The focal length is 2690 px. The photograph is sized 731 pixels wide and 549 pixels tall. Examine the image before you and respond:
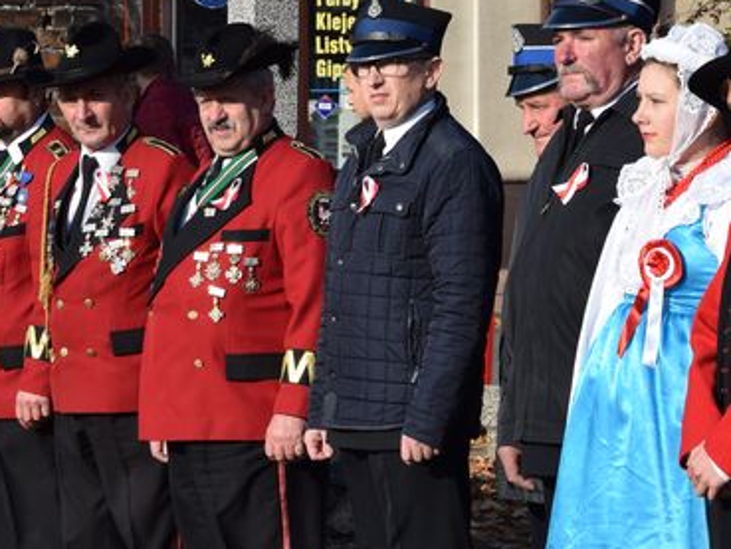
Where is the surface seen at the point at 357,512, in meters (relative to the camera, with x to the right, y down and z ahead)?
(-0.02, 0.66, 7.45)

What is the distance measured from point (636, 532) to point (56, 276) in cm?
268

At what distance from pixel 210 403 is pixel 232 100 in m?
0.88

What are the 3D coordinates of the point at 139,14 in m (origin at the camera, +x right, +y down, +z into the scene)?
(-2.06, -2.36, 24.44)

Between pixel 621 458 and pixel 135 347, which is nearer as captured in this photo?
pixel 621 458

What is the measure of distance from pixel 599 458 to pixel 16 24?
6.41 m

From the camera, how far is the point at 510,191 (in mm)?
26585

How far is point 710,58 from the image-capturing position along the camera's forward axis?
6.36 metres

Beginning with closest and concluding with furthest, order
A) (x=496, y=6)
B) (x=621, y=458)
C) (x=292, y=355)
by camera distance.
(x=621, y=458) → (x=292, y=355) → (x=496, y=6)

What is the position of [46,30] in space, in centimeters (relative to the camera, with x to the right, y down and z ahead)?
(-145, -111, 1215)

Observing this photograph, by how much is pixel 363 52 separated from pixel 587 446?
1.51m

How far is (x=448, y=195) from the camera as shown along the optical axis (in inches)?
281

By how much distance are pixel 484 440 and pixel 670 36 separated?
8.51 metres

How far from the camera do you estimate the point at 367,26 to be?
7.38 metres

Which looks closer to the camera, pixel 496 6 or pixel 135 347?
pixel 135 347

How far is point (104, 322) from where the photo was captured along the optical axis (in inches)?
323

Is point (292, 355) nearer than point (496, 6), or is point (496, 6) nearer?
point (292, 355)

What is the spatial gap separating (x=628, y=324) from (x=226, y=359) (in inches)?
67.4

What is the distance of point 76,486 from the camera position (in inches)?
330

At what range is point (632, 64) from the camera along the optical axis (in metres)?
7.06

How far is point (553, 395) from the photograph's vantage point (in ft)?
22.6

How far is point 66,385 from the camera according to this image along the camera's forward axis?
325 inches

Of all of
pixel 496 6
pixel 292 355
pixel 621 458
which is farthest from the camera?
pixel 496 6
